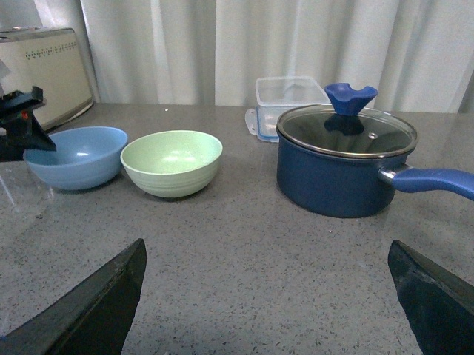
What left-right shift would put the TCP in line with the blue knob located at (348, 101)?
Just about 11.8cm to the right.
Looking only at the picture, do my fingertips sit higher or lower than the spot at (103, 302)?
The fingertips are higher in the picture.
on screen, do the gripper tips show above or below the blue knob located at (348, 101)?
The gripper tips appear below the blue knob located at (348, 101) in the picture.
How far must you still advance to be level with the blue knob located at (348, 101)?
About 26.1cm, forward only.
